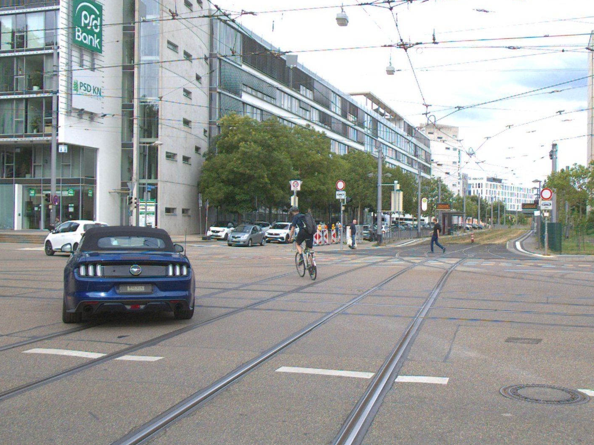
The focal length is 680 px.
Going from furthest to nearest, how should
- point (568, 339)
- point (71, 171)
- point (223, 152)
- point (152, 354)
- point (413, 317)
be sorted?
point (223, 152)
point (71, 171)
point (413, 317)
point (568, 339)
point (152, 354)

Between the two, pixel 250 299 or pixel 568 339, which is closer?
pixel 568 339

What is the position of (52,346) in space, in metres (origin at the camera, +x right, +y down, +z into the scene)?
(-2.99, 1.44, 8.52)

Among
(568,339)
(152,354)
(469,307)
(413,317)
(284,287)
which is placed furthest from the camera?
(284,287)

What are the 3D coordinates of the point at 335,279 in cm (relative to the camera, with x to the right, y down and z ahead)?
(105, 148, 1859)

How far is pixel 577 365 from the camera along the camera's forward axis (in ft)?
23.9

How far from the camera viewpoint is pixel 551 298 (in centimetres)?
1415

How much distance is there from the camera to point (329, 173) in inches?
2907

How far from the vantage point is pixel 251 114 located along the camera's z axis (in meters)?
74.8

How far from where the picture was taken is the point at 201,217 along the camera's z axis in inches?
2528

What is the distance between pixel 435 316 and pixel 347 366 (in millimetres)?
4408

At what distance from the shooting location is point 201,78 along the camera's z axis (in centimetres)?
6406

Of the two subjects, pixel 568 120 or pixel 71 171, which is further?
pixel 71 171

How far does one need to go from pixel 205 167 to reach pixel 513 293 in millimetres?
46482

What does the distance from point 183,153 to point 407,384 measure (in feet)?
177

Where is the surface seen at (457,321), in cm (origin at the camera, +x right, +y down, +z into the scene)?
(256, 150, 1074)

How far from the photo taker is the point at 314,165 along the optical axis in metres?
73.6

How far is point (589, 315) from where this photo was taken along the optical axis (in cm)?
1155

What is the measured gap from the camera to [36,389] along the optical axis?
6405mm

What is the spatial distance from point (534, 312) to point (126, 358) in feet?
24.2

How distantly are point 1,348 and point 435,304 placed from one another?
25.3ft

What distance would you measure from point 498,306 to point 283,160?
47178 millimetres

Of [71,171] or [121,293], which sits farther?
[71,171]
